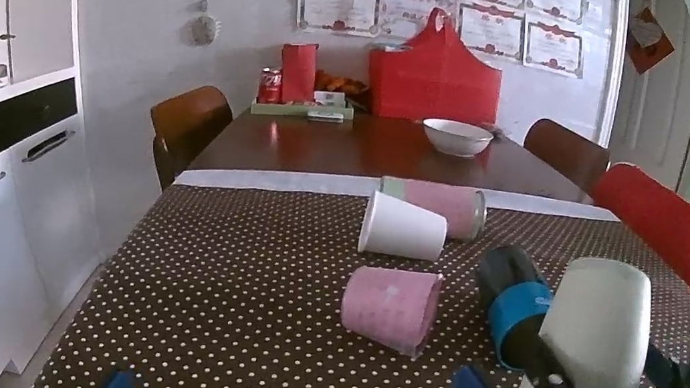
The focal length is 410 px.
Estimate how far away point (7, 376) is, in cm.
116.2
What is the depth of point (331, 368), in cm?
31.9
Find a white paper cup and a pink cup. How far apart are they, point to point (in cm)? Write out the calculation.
White paper cup: at (396, 226), depth ≈ 43.4 cm
Pink cup: at (388, 308), depth ≈ 31.0 cm
Gap in the image plane ≈ 8.1 cm
Depth gap = 43.4 - 31.0 = 12.4 cm
Straight-line distance = √(gap in the image plane² + depth gap²) = √(8.1² + 12.4²) = 14.8 cm
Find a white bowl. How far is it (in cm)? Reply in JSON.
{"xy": [455, 138], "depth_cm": 84.0}
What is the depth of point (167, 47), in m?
1.31
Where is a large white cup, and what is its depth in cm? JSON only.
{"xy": [596, 322], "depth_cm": 17.2}
